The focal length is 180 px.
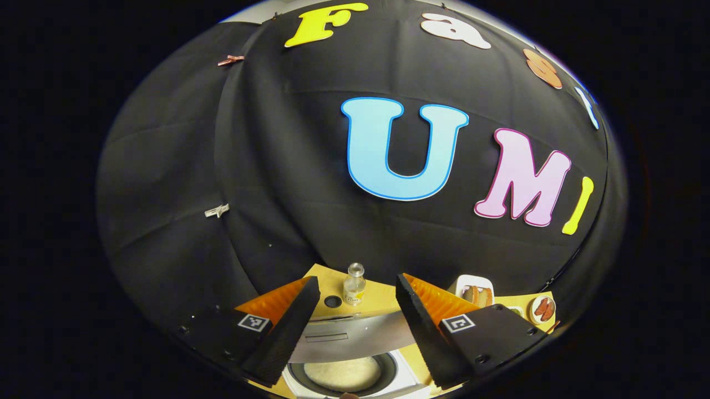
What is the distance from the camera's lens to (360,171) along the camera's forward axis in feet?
1.55

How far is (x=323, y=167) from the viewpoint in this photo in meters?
0.49

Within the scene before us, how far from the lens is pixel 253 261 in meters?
0.68

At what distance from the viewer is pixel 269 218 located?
60.6cm

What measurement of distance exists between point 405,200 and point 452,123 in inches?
10.55

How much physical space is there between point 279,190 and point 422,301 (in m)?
0.56

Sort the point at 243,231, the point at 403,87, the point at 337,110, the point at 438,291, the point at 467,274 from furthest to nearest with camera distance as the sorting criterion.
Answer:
the point at 243,231 → the point at 467,274 → the point at 337,110 → the point at 403,87 → the point at 438,291

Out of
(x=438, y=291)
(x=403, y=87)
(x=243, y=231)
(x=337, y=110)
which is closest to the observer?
(x=438, y=291)

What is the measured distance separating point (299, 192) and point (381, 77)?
454mm

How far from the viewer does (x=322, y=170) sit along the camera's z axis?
1.632 feet

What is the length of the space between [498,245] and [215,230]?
103.6 centimetres

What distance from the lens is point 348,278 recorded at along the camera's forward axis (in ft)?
1.42

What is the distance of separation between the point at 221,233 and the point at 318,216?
18.07 inches

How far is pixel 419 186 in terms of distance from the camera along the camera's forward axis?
0.45 m

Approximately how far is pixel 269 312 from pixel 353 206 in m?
0.44

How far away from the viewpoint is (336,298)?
1.627 feet

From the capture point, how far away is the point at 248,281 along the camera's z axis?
28.00 inches

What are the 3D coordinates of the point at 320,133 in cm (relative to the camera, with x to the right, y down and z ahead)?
(-10.3, -22.7, 46.2)

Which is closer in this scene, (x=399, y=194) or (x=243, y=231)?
(x=399, y=194)

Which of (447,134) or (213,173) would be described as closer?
(447,134)

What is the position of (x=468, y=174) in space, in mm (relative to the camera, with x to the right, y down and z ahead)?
(295, -88, 392)

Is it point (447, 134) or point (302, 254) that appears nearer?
point (447, 134)

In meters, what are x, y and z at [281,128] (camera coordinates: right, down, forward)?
(-0.230, -0.263, 0.463)
